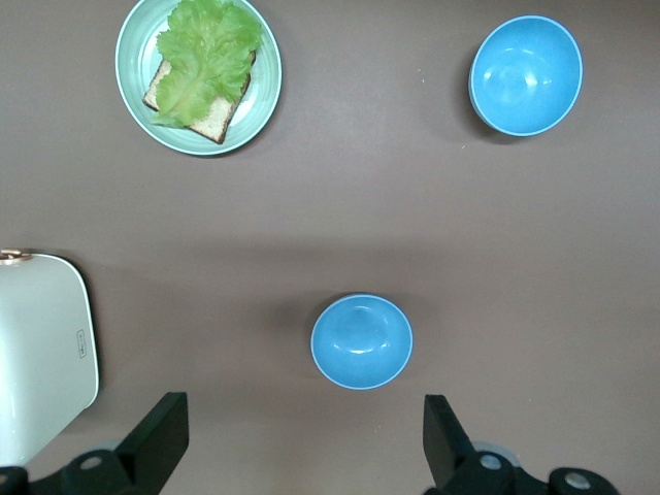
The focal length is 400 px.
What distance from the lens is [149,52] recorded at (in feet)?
1.61

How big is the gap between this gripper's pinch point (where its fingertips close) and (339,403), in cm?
46.6

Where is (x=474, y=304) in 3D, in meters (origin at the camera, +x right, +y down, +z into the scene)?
(0.204, 0.076, 0.574)

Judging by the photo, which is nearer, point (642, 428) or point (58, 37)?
point (58, 37)

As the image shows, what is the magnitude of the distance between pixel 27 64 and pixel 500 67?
0.60m

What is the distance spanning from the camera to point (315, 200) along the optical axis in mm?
539

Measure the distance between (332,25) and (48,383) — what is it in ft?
1.81

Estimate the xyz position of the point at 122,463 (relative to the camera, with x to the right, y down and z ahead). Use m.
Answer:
(-0.057, 0.057, 0.106)

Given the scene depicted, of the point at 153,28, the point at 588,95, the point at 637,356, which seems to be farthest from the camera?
the point at 637,356

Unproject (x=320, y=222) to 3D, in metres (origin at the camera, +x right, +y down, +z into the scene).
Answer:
(-0.018, -0.040, 0.545)

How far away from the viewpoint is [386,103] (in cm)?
51.6

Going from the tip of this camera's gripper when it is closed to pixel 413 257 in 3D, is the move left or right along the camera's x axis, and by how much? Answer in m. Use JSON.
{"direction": "right", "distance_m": 0.121}

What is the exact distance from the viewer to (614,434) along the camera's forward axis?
2.042 ft

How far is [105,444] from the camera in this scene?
0.60m

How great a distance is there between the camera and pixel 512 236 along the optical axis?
556 mm

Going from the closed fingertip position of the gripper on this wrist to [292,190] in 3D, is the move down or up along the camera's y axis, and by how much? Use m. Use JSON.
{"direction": "up", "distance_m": 0.145}

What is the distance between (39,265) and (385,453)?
55.3 centimetres

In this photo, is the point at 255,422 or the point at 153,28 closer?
the point at 153,28

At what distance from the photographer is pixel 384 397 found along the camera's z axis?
1.965 ft

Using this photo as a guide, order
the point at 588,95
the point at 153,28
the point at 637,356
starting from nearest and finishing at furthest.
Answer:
the point at 153,28, the point at 588,95, the point at 637,356

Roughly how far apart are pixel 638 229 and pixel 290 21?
1.810 feet

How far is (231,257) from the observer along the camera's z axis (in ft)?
1.81

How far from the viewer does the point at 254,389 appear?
59.1 centimetres

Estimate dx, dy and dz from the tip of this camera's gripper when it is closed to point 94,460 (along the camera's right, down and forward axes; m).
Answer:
(-0.052, -0.008, -0.061)

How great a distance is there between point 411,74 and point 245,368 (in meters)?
0.47

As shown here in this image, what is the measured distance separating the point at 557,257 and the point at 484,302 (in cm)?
12.1

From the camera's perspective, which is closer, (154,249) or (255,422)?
(154,249)
